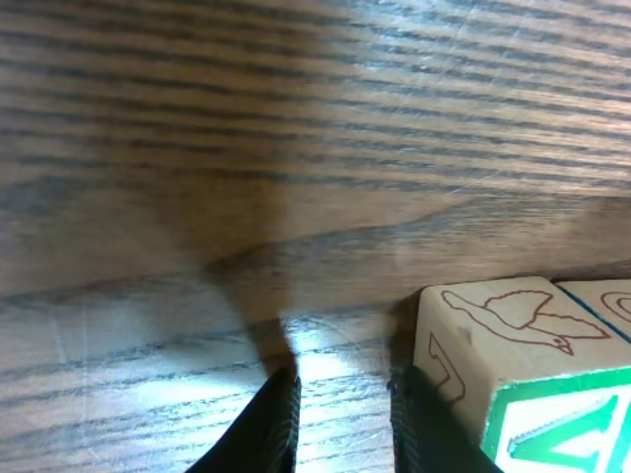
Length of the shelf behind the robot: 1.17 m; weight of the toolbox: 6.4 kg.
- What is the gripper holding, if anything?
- The gripper doesn't appear to be holding anything.
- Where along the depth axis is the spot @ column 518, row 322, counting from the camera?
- 76 mm
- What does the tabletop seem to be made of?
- Dark-grained wood
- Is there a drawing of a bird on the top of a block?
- Yes, there is a bird drawn on the top of a block.
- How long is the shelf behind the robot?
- The shelf behind the robot is 1.17 m long.
